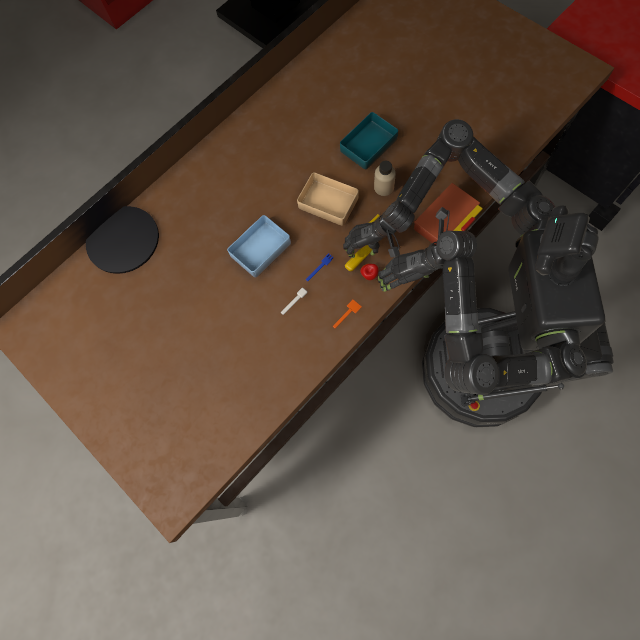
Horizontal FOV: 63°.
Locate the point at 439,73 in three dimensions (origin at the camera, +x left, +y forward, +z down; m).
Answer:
(-0.456, 1.994, -0.940)

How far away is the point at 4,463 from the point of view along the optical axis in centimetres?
256.1

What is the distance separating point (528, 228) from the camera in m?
1.526

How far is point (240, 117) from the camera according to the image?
199.4cm

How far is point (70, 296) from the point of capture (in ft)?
5.910

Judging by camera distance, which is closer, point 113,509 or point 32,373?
point 32,373

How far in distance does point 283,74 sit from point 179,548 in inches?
82.17

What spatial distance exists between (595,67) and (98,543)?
288.1 centimetres

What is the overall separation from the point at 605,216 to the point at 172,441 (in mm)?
2341

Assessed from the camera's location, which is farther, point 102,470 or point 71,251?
point 102,470

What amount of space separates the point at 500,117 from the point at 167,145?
3.961 feet

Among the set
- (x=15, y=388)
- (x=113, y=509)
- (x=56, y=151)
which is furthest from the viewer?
(x=56, y=151)

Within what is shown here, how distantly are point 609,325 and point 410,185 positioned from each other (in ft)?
5.327

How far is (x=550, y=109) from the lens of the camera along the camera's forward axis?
6.254 ft

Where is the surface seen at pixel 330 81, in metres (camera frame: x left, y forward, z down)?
(-0.041, 2.018, -0.920)

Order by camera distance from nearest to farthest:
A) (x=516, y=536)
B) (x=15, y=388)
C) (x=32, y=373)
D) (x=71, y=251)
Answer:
1. (x=32, y=373)
2. (x=71, y=251)
3. (x=516, y=536)
4. (x=15, y=388)

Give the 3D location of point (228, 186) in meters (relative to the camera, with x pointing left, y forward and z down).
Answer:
(0.332, 1.899, -0.485)

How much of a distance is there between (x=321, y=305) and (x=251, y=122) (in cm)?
79.2

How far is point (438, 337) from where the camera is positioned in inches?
92.65

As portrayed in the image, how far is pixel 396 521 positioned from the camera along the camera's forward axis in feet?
7.712

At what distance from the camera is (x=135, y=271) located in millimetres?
1814

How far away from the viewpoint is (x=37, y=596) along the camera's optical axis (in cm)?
235.7

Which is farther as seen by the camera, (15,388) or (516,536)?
(15,388)
